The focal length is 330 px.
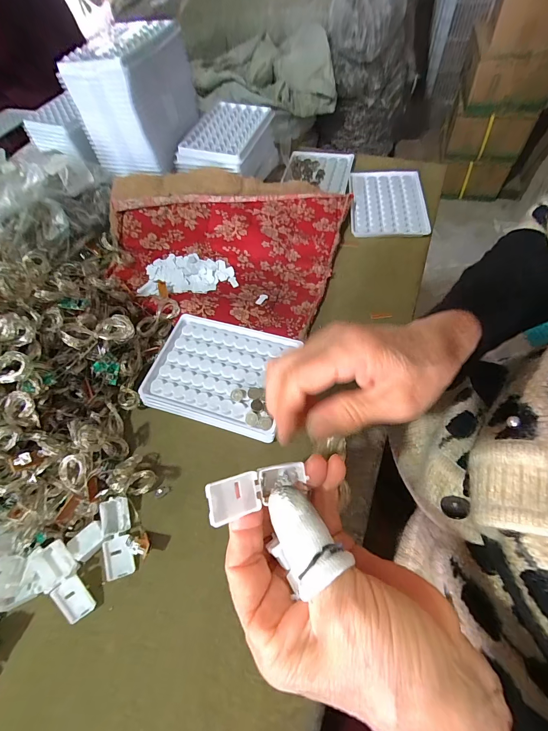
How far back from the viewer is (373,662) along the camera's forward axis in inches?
4.86

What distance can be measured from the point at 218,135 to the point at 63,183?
20.1 cm

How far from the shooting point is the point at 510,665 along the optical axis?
21.5 cm

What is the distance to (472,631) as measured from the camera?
0.229m

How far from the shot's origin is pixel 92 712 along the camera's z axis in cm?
20.8

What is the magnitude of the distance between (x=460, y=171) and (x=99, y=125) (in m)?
1.692

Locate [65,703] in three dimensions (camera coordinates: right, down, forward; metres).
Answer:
(-0.135, 0.220, 0.212)

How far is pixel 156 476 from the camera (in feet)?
0.913

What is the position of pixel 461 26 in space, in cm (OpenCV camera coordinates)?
(104.8, -190.0, 182.3)

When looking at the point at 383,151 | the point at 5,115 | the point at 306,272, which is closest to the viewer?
the point at 306,272

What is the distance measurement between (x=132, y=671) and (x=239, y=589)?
0.136 m

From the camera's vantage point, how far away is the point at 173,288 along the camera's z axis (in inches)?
14.61

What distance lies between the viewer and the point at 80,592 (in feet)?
0.765

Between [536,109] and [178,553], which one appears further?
[536,109]

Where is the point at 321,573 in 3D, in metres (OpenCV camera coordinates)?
(0.020, 0.088, 0.138)

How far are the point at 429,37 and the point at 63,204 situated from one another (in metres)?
2.662

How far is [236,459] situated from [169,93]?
443mm

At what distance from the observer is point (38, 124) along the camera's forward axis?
47.6cm

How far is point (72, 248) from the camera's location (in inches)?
16.44

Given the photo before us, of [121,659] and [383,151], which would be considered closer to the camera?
[121,659]

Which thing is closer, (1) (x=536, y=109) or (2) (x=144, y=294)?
(2) (x=144, y=294)

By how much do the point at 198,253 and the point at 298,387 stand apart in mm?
274

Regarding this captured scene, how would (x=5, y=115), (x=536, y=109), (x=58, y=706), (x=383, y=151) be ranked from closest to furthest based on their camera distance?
1. (x=58, y=706)
2. (x=5, y=115)
3. (x=536, y=109)
4. (x=383, y=151)
